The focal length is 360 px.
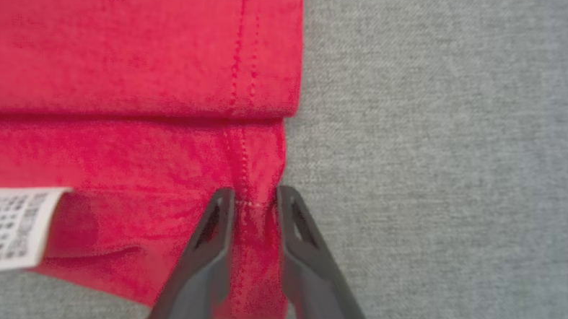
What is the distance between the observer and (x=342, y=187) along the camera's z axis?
106 millimetres

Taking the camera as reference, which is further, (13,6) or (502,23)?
(502,23)

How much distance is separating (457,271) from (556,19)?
87 mm

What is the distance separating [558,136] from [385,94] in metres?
0.05

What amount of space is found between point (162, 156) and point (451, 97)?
0.09 m

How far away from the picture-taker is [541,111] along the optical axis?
0.381 feet

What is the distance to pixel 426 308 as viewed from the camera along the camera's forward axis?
10.4cm

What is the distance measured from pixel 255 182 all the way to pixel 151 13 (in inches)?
2.30

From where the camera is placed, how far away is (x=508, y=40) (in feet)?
0.39

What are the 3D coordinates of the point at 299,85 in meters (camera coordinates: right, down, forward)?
(0.004, -0.021, 0.103)

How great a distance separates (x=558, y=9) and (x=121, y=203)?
0.492 ft

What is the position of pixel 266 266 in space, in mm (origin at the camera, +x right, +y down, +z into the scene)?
(-5, 30, 98)

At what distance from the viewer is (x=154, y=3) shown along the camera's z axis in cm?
10.2

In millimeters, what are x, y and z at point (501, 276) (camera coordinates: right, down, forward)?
(62, 33, 107)

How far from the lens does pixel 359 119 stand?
0.361 ft

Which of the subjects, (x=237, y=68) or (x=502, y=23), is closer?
(x=237, y=68)

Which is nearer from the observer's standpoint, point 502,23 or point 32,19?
point 32,19

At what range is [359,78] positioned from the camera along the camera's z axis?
11.3 centimetres

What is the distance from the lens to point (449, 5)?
120mm

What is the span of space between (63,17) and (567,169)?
15.7 cm

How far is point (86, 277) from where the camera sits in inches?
3.75
